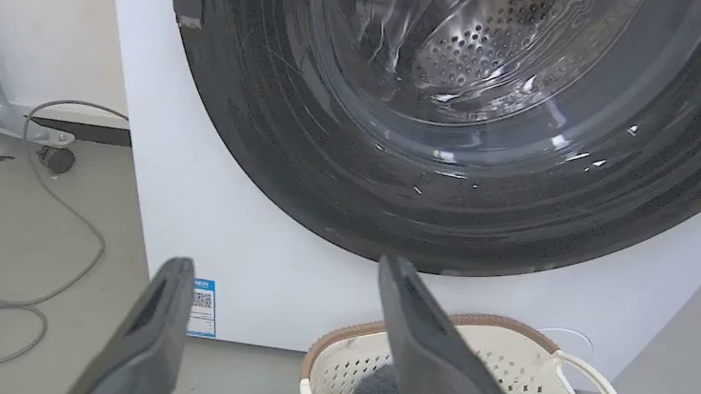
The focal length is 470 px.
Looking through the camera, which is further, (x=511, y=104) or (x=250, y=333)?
(x=250, y=333)

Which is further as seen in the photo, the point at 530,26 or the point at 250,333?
the point at 250,333

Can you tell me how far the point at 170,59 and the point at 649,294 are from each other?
0.539 m

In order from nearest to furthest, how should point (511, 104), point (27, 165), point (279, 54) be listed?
point (279, 54) → point (511, 104) → point (27, 165)

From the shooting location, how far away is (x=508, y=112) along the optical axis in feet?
1.479

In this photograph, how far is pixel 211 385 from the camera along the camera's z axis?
0.562 metres

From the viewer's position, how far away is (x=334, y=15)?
39.5cm

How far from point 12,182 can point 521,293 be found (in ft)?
3.025

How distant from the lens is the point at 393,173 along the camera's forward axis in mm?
431

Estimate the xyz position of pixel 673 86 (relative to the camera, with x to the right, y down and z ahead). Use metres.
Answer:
(0.255, -0.087, 0.400)

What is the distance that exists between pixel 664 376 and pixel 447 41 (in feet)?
2.051

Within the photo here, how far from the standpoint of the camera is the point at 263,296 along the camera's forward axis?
1.758 feet

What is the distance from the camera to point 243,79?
0.364 m

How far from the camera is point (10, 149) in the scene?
3.076ft

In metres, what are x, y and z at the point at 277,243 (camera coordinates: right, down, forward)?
(-0.079, 0.050, 0.492)

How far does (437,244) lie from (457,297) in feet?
0.363

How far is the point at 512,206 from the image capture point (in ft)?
1.430

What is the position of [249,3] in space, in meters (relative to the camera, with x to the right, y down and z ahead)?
(-0.074, -0.139, 0.343)

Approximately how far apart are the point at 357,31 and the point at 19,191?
2.542 feet

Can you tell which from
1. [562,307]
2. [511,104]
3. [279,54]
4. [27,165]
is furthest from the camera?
[27,165]

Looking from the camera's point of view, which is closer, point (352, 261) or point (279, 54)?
point (279, 54)

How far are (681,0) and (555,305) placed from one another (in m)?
0.311

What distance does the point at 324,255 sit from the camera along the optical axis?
19.69 inches
